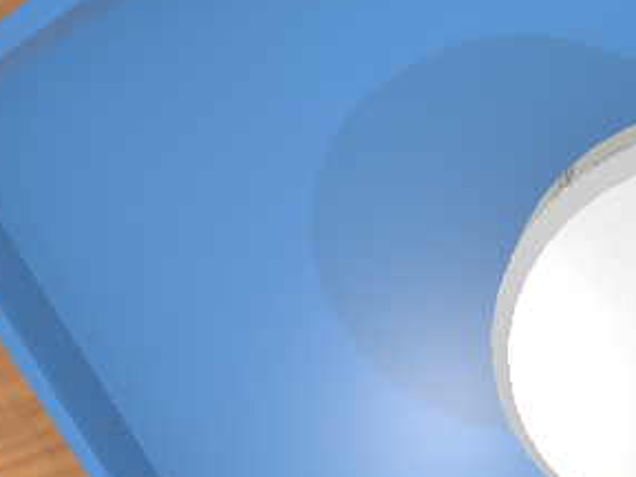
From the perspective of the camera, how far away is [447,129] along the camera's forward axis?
0.20 meters

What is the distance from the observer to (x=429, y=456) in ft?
0.72

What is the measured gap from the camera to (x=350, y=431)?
0.22 metres

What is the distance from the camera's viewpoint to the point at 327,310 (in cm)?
21.7

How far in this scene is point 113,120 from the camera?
0.22 metres

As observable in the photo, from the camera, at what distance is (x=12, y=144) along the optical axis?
233 millimetres

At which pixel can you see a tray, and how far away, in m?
(367, 179), 0.205 m

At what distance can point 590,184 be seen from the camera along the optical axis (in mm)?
157
